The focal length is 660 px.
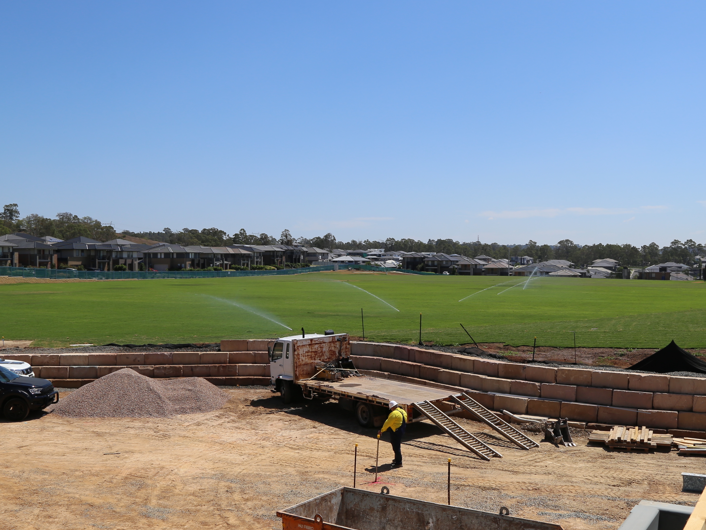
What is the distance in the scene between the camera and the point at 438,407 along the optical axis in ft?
76.1

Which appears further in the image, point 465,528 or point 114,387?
point 114,387

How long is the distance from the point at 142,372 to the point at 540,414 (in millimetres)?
17580

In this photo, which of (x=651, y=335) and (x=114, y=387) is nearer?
(x=114, y=387)

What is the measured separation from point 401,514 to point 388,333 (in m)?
24.9

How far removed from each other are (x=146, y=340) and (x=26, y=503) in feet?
71.4

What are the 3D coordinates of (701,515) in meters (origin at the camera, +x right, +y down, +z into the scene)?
(1.05, 0.76, 1.90)

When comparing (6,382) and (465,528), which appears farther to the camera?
(6,382)

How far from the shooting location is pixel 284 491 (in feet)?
53.9

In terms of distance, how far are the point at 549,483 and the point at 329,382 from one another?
1114 cm

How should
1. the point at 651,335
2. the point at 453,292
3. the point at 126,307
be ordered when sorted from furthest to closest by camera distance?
the point at 453,292, the point at 126,307, the point at 651,335

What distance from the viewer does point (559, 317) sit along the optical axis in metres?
46.7

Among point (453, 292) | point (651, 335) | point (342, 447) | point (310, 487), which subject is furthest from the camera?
point (453, 292)

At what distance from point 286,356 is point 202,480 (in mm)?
9414

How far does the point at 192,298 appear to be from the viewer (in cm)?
6378

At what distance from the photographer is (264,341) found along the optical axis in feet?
104

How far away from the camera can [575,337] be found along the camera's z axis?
111 feet

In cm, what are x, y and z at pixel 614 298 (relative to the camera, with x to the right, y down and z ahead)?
(2728, 351, 6692)

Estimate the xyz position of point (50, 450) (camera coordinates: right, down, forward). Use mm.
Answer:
(-8987, 5564, 20702)

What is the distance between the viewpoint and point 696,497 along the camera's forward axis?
13.4m

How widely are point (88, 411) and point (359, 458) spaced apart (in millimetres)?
11556

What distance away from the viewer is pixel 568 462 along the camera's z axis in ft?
61.3

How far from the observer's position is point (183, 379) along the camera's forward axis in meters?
29.2
